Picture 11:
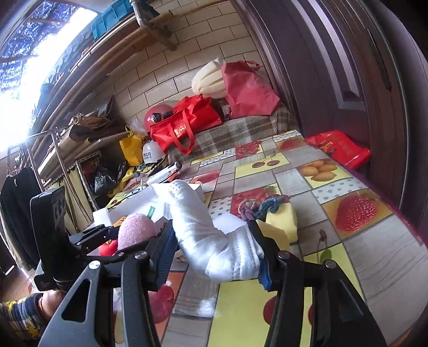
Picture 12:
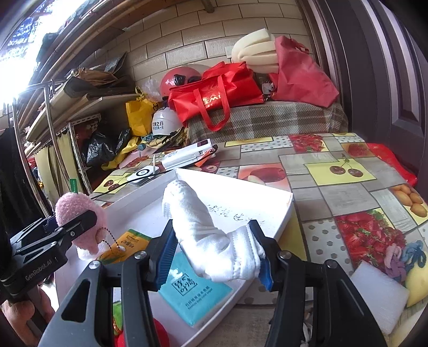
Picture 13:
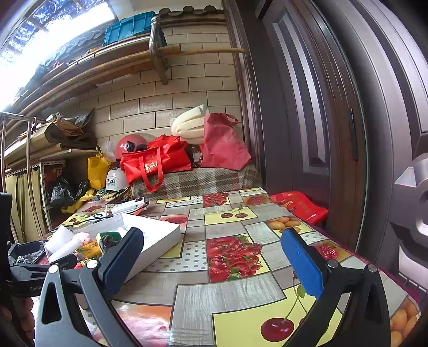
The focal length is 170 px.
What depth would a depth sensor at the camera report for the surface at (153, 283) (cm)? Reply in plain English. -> It's about 22.7 centimeters away.
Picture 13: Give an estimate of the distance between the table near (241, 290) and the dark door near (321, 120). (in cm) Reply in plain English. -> That's roughly 72.5 centimeters.
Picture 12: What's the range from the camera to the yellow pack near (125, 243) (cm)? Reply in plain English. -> 17.7 centimeters or so.
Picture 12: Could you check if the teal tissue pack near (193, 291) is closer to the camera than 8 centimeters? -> No
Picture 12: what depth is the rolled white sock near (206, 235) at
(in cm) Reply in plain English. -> 9.8 centimeters.
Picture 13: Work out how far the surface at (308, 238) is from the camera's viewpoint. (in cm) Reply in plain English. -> The surface at (308, 238) sits about 29.8 centimeters away.
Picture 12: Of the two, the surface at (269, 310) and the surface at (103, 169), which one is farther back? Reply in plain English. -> I'd go with the surface at (103, 169).
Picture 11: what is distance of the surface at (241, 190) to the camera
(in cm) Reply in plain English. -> Close to 37.7 centimeters.
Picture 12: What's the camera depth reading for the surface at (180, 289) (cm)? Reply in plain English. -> Depth: 11.9 centimeters.
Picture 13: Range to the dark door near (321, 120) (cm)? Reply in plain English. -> The depth is 58.3 centimeters.
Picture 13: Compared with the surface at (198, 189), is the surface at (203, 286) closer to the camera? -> Yes
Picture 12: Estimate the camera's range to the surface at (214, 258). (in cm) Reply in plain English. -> I'd say 8.5 centimeters.
